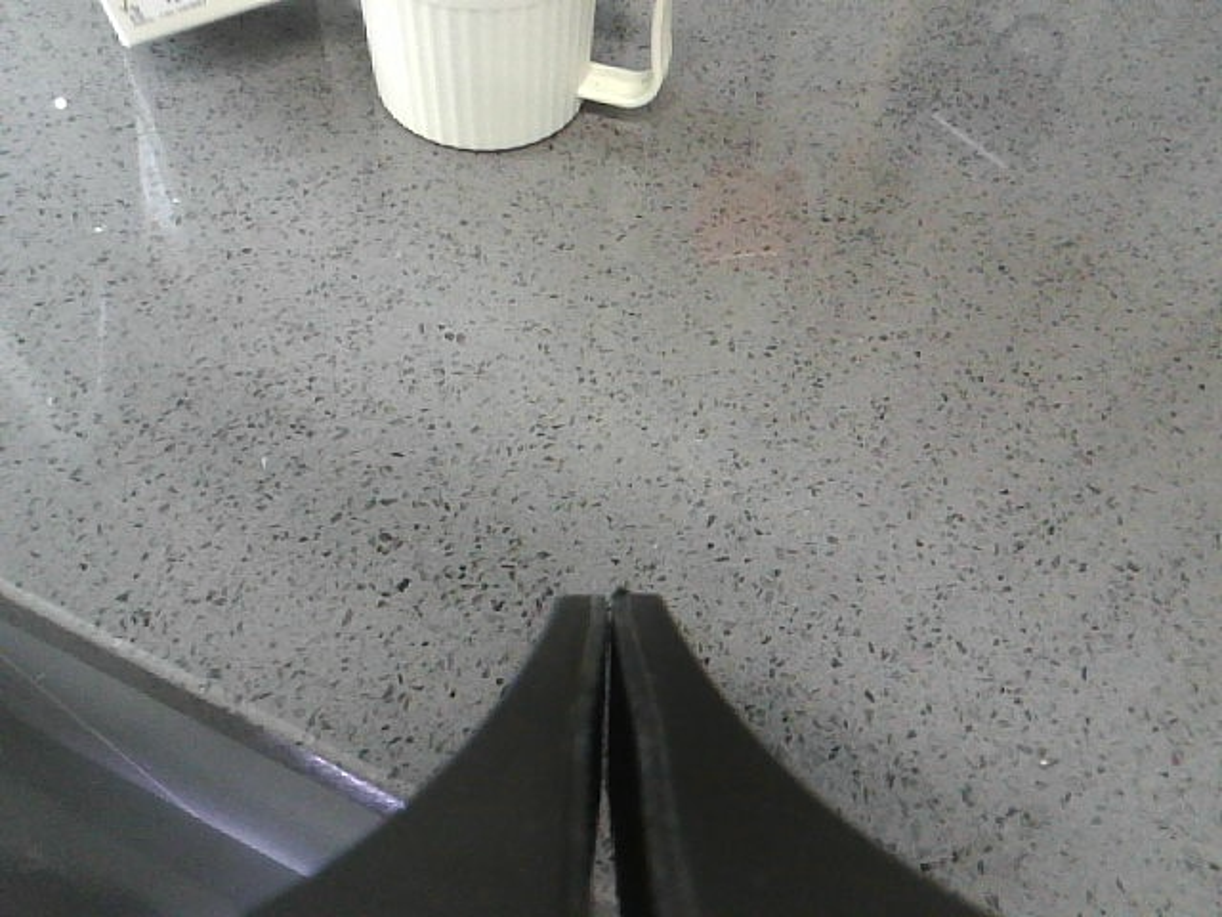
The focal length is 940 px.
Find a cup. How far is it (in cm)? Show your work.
Pixel: (478, 75)
Endpoints: (375, 75), (663, 75)
Size in the image = 663 - 375 = 288 px
Real size ≈ 9.7 cm
Distance = focal length × real size / size in the image = 940 × 9.7 / 288 = 31.7 cm
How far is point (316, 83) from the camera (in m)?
0.34
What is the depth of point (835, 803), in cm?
20.9
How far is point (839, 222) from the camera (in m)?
0.32
